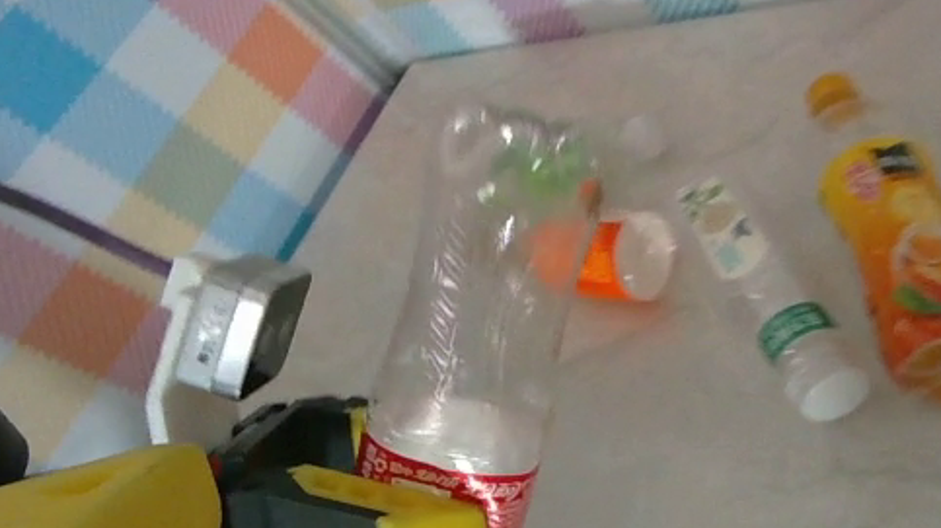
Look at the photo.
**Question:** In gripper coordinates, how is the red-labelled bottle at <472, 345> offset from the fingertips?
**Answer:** It's 3.9 centimeters left, 8.5 centimeters down and 13.6 centimeters forward in the gripper's frame.

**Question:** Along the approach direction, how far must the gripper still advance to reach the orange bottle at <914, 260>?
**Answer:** The orange bottle at <914, 260>: 23.9 centimeters.

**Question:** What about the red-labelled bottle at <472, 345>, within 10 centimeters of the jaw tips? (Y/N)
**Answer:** N

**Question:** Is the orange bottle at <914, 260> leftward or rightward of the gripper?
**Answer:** Right for the orange bottle at <914, 260>.

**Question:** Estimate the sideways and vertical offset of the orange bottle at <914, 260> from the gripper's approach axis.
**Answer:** Aligning the claw with the orange bottle at <914, 260> in the gripper's frame takes 15.2 centimeters right and 11.4 centimeters down.

